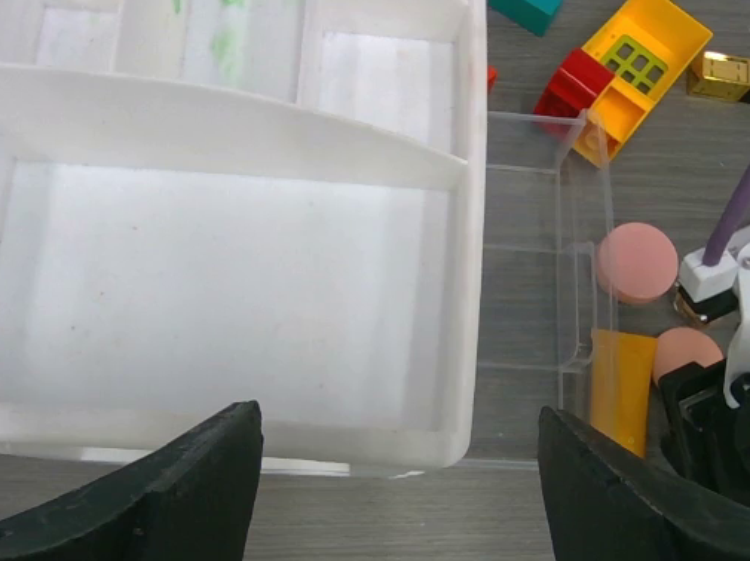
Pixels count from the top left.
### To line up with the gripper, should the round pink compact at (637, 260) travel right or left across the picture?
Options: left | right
left

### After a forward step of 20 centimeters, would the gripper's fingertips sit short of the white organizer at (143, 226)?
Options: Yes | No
No

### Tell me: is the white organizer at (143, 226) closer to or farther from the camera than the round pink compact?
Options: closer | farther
closer

